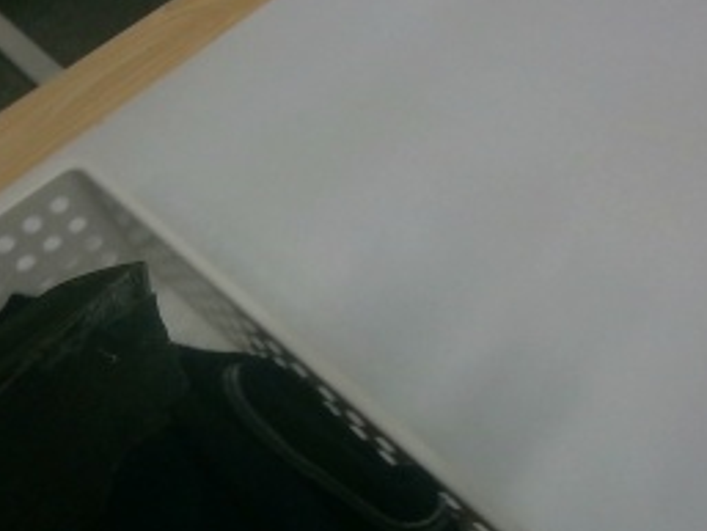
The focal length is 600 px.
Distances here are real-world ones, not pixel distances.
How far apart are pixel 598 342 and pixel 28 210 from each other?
31.5cm

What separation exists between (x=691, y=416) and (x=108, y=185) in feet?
1.044

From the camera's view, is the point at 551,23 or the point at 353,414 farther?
the point at 551,23

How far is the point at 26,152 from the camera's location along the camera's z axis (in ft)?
1.458

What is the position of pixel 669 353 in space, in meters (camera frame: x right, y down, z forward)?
(0.158, 0.044, 0.286)

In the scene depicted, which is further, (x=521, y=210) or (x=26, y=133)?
(x=26, y=133)

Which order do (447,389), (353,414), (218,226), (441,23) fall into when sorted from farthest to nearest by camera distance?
(441,23) → (218,226) → (447,389) → (353,414)

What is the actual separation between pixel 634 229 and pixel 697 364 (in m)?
0.082

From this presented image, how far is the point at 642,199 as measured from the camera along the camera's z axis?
13.19 inches

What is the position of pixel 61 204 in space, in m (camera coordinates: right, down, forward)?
(-0.165, -0.034, 0.349)

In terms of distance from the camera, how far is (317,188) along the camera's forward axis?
14.44 inches

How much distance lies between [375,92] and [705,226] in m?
0.223

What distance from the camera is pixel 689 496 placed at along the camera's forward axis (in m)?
0.253

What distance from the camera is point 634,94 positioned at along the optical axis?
0.378 m

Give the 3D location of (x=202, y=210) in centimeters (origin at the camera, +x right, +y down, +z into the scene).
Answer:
(-9.1, -3.3, 36.8)

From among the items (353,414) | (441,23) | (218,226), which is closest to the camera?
(353,414)

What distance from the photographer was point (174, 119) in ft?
1.356

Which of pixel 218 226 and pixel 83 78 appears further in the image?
pixel 83 78

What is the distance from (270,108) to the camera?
1.338 feet

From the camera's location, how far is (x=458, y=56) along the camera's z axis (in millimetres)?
415

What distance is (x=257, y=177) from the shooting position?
37.7 centimetres

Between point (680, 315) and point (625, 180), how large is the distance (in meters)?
0.090

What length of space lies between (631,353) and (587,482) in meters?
0.069
